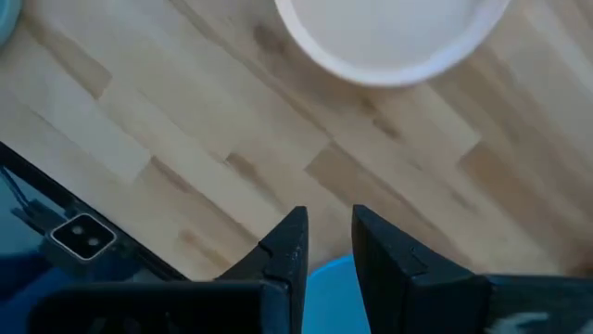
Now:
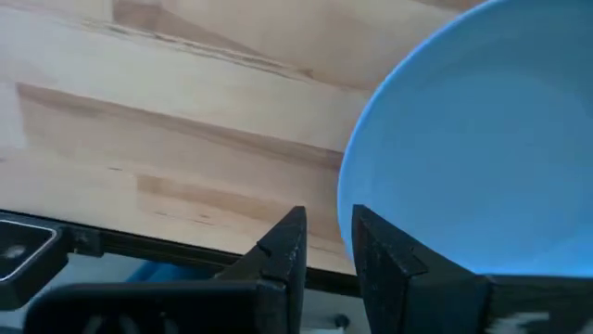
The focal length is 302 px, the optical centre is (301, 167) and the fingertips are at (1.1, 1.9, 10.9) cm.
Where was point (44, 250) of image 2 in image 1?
[109, 247]
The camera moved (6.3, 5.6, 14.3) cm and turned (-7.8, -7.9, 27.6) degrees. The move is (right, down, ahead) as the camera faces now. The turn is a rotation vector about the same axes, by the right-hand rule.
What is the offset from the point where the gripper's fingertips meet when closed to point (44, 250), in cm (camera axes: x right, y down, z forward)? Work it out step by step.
In image 1: (109, 247)
Lens distortion: small
Corrected for the turn = (109, 247) rotated by (7.8, 7.9, -27.6) degrees = (210, 264)
Disparity in x = 210 − 44 = 166 px
Pixels from centre = 210 − 301 = -91 px
Depth = (focal length × move right − pixels from centre × move ahead) / disparity = (302 × 6.3 − (-91) × 14.3) / 166 = (1902.6 − (-1301.3)) / 166 = 3203.9 / 166 = 19.3 cm
Right of the camera ≈ -16.8 cm
Down from the camera ≈ 5.4 cm
Offset = (right, down, depth) − fingertips = (-16.8, 5.4, 19.3) − (1.1, 1.9, 10.9) = (-17.9, 3.5, 8.4) cm
Between the fingers? no
